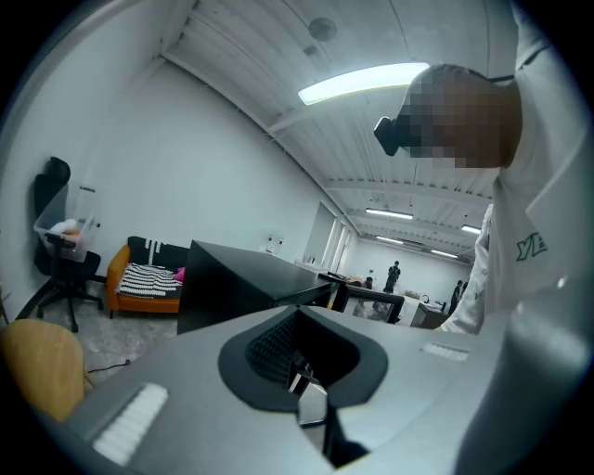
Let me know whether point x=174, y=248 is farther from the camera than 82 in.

No

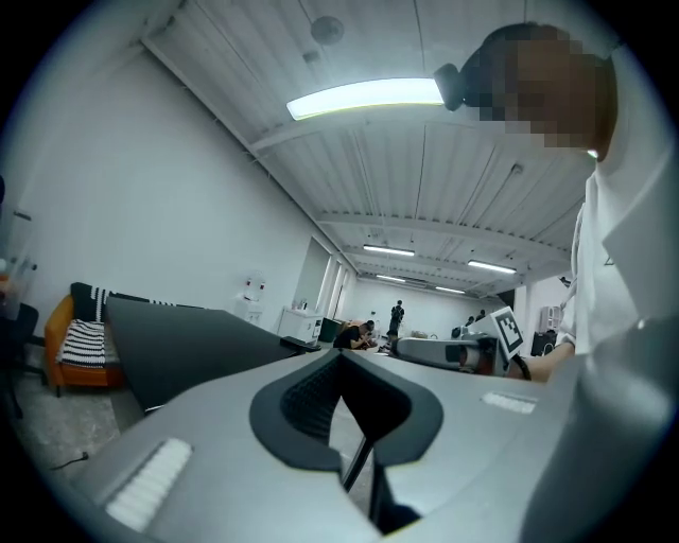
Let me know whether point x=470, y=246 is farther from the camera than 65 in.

Yes

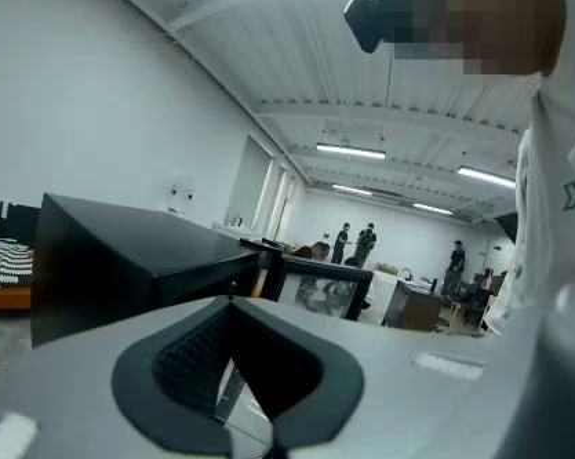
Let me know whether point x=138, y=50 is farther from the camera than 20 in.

Yes

